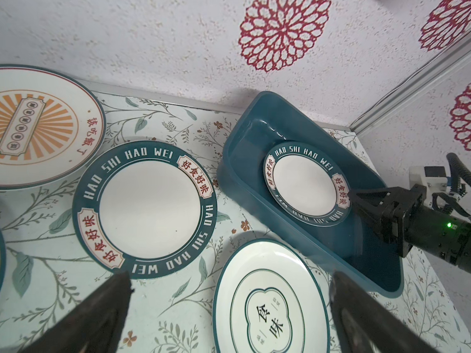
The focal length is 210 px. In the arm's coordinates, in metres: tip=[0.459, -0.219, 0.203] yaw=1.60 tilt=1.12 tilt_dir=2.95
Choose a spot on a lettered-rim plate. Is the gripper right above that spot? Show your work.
Lettered-rim plate: at (304, 185)
Where the gripper would land: (156, 307)
Gap right in the image: about 0.255 m
Gap up in the image: about 0.195 m
Image right, in the arm's axes = (cos(yaw), sin(yaw)) = (cos(1.60), sin(1.60)) = (-0.029, 1.000)
Image up, in the arm's axes = (-sin(yaw), cos(yaw)) = (-1.000, -0.029)
Move = gap right * image right + gap up * image up = 0.255 * (-0.029, 1.000) + 0.195 * (-1.000, -0.029) = (-0.202, 0.249) m
Target = tip + move = (0.459, -0.219) + (-0.202, 0.249) = (0.257, 0.030) m
Distance to move = sqrt((-0.202)^2 + 0.249^2) = 0.321 m
Lined up (within 0.02 m)? 0.321 >= 0.02, so no
